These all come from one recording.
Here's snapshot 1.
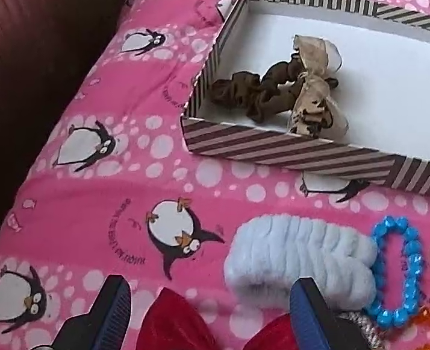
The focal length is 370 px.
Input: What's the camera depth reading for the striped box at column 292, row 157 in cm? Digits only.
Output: 24.6
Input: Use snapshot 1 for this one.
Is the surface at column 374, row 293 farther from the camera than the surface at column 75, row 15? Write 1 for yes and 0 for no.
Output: 0
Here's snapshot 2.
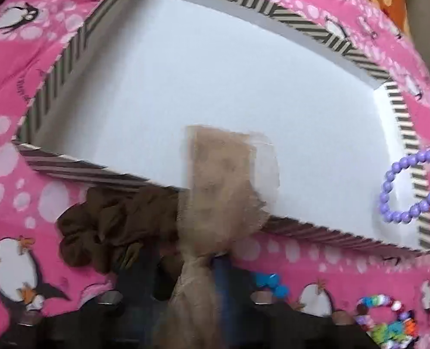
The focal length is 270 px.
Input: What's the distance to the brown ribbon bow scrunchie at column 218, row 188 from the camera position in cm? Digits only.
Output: 10.2
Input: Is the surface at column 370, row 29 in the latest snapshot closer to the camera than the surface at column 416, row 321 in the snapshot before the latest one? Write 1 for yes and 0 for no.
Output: 0
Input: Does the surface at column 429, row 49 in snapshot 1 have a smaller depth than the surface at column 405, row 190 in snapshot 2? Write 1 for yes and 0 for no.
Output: 0
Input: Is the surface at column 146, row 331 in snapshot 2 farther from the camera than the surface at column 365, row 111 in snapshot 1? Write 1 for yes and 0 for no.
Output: 0
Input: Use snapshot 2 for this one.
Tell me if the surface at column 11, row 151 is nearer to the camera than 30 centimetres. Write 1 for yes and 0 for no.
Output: 1
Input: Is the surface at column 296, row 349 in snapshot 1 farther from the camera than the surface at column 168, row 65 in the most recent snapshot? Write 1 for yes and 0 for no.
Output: 0
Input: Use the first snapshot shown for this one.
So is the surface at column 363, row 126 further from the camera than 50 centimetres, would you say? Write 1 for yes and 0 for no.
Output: 0
